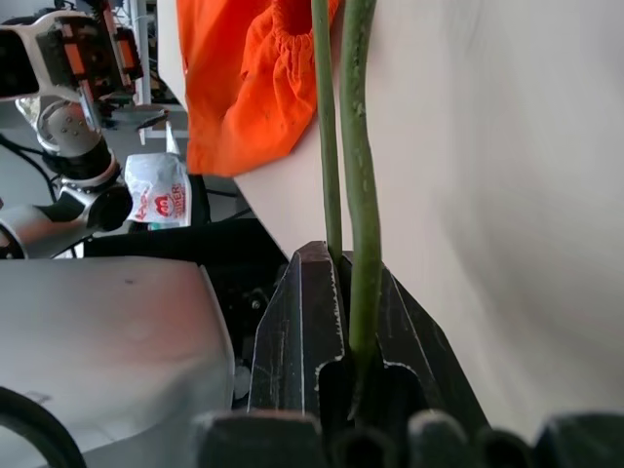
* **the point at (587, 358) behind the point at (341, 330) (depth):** 40 millimeters.
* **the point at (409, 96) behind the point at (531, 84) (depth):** 43 millimeters.
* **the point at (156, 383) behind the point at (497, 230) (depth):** 125 millimeters.
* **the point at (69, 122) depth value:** 375 millimeters.
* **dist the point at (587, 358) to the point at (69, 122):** 438 millimeters.
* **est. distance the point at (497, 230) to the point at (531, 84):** 44 millimeters.
